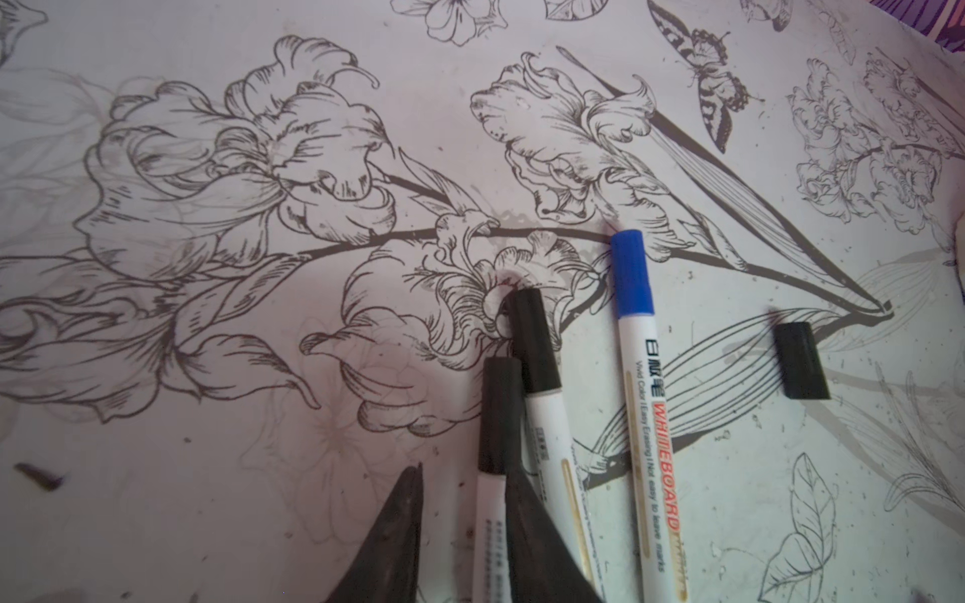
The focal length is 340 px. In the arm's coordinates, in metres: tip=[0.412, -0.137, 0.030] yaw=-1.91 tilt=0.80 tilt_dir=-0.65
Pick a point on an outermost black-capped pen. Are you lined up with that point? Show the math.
Outermost black-capped pen: pixel (493, 417)
Where the gripper would land if lowered straight down: (443, 477)
Offset right in the image ≈ 0.013 m
Offset up in the image ≈ 0.017 m
Image right, in the arm's axes = (cos(yaw), sin(yaw)) = (cos(-1.91), sin(-1.91)) = (-0.333, -0.943)
Image up, in the arm's axes = (-sin(yaw), cos(yaw)) = (0.943, -0.333)
Move = offset right · image right + offset up · image up = 0.013 · (-0.333, -0.943) + 0.017 · (0.943, -0.333) = (0.012, -0.018) m
Target = tip + move = (0.412, -0.137) + (0.012, -0.018) = (0.424, -0.155) m
Distance to move = √(0.012² + (-0.018)²) = 0.022 m
Lined up (within 0.02 m)? 0.022 ≥ 0.02, so no
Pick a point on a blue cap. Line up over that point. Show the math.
Blue cap: pixel (632, 274)
Where the gripper would land if lowered straight down: (443, 477)
Offset right in the image ≈ 0.074 m
Offset up in the image ≈ 0.067 m
Image right, in the arm's axes = (cos(yaw), sin(yaw)) = (cos(-1.91), sin(-1.91)) = (-0.333, -0.943)
Image up, in the arm's axes = (-sin(yaw), cos(yaw)) = (0.943, -0.333)
Move = offset right · image right + offset up · image up = 0.074 · (-0.333, -0.943) + 0.067 · (0.943, -0.333) = (0.039, -0.092) m
Target = tip + move = (0.412, -0.137) + (0.039, -0.092) = (0.451, -0.229) m
Distance to move = √(0.039² + (-0.092)²) = 0.100 m
Lined up to begin with (within 0.02 m)? 0.100 ≥ 0.02, so no
